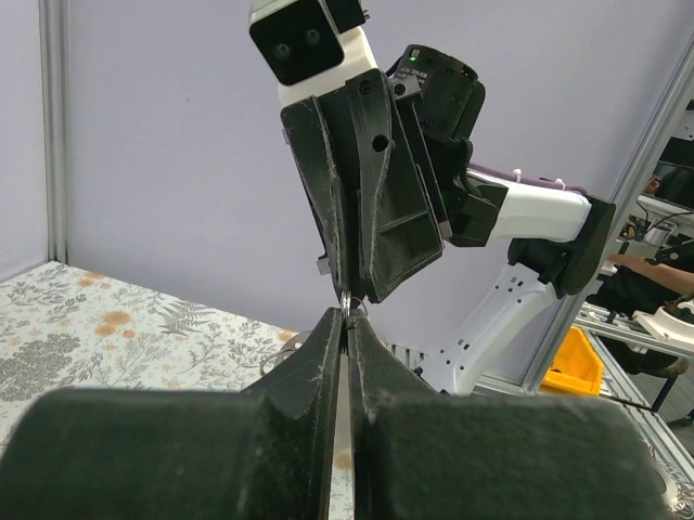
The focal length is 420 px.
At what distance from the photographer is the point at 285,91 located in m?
0.243

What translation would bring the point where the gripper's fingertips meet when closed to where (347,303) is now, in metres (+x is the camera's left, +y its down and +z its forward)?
(-0.003, -0.004, 0.012)

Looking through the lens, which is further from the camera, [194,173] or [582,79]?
[194,173]

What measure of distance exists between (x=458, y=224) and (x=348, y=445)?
407 mm

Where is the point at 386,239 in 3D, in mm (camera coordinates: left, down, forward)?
(-17, -12, 192)

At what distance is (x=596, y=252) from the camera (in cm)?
49.1

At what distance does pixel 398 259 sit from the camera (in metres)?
0.198

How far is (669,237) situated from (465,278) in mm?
474

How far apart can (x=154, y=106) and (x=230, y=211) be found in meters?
0.233

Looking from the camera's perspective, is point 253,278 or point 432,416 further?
point 253,278

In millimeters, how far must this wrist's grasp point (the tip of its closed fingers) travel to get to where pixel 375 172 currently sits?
74

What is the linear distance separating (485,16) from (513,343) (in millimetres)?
589

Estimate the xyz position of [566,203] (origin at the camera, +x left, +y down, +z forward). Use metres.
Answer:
(-0.233, -0.067, 0.449)

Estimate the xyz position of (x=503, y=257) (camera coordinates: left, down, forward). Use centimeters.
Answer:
(-29.0, -1.6, 79.3)

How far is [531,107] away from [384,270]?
63.4 cm

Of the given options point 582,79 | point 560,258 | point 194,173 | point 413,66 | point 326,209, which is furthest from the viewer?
point 194,173

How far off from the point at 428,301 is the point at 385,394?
0.787 m

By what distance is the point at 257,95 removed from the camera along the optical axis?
0.739 meters

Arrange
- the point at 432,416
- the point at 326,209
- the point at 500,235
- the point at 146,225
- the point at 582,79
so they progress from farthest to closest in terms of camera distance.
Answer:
1. the point at 146,225
2. the point at 582,79
3. the point at 500,235
4. the point at 326,209
5. the point at 432,416

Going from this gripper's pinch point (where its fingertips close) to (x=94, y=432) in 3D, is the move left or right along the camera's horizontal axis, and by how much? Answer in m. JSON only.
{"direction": "left", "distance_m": 0.016}

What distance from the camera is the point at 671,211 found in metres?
0.869

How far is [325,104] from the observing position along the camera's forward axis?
0.726 ft

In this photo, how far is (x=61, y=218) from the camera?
2.850 feet

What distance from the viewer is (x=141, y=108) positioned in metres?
0.777

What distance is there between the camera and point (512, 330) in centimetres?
51.6

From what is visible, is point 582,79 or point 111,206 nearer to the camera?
point 582,79

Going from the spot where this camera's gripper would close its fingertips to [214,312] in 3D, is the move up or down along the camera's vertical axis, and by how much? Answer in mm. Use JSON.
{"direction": "down", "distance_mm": 74}
